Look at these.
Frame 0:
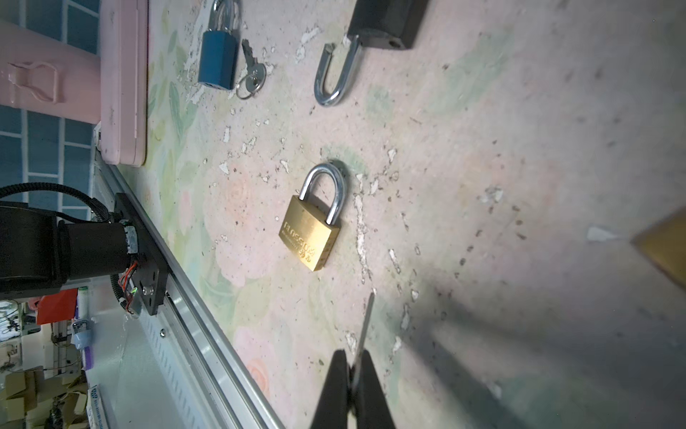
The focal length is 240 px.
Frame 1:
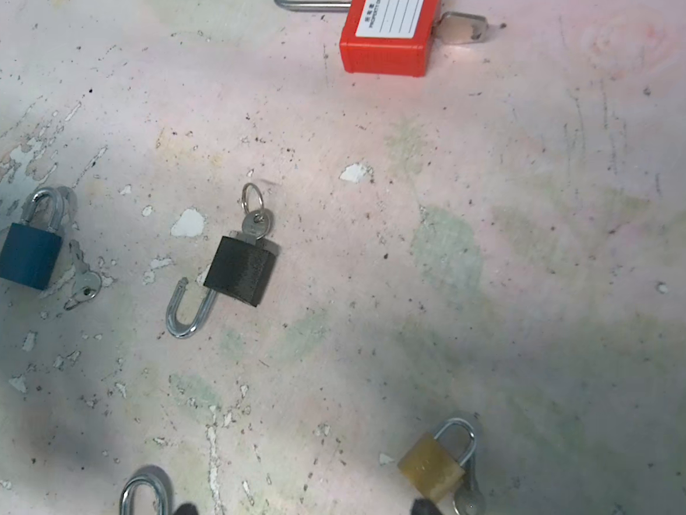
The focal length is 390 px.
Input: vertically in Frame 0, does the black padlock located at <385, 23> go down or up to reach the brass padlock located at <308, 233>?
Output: down
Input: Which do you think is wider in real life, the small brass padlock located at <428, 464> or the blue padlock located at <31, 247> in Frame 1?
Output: the blue padlock
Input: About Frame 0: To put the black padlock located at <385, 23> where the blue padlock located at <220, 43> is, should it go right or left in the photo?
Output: left
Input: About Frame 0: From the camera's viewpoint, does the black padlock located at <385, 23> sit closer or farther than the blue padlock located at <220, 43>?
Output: closer
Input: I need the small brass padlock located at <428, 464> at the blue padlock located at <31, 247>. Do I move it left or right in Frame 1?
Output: left
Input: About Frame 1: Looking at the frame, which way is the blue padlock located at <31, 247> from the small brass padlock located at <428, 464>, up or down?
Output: up
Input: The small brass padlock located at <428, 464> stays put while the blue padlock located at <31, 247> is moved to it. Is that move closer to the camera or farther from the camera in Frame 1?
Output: closer
